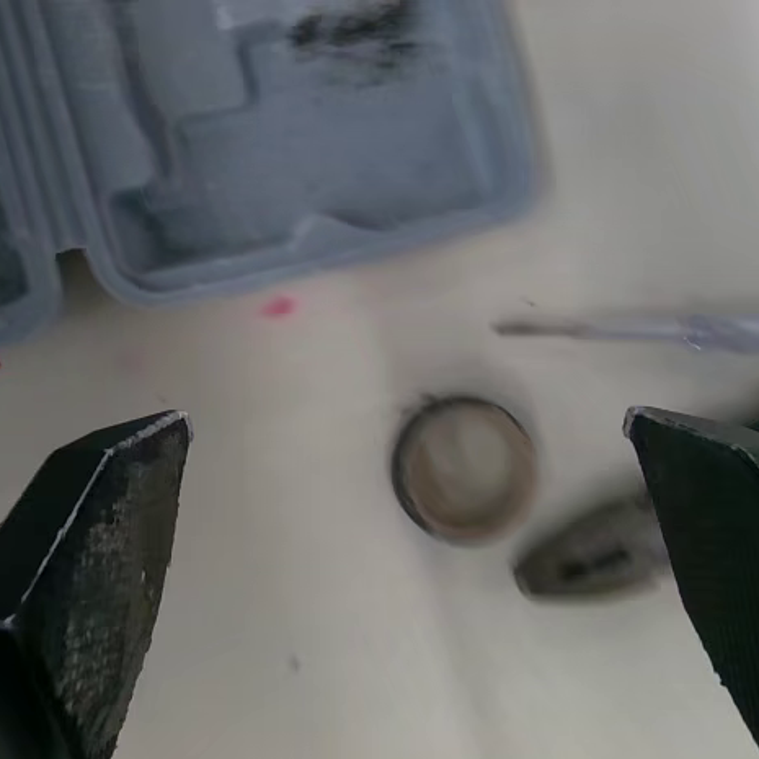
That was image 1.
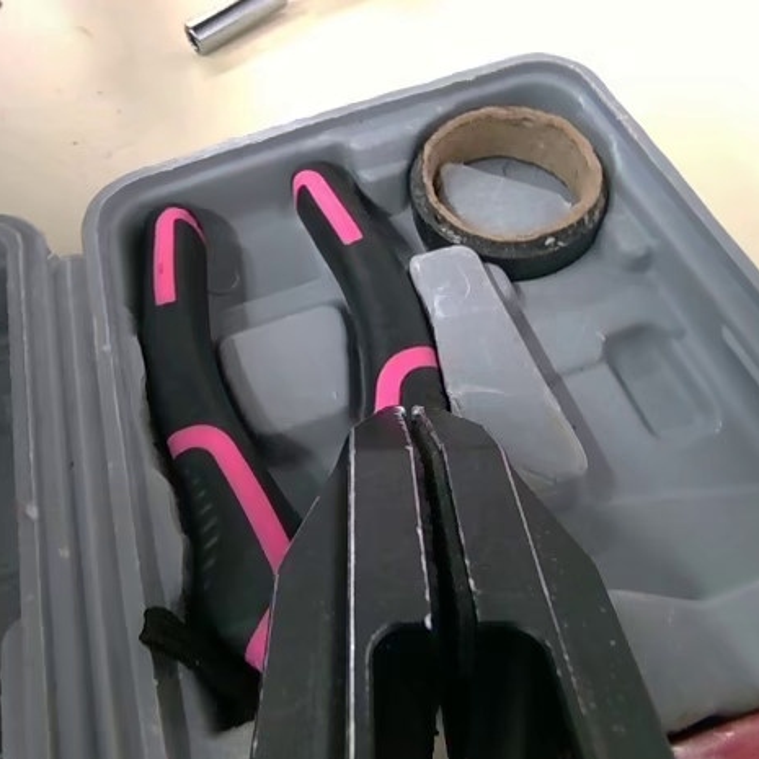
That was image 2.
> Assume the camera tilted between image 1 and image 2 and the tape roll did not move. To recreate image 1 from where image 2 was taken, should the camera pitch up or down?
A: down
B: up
B: up
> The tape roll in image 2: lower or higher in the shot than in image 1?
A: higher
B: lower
A: higher
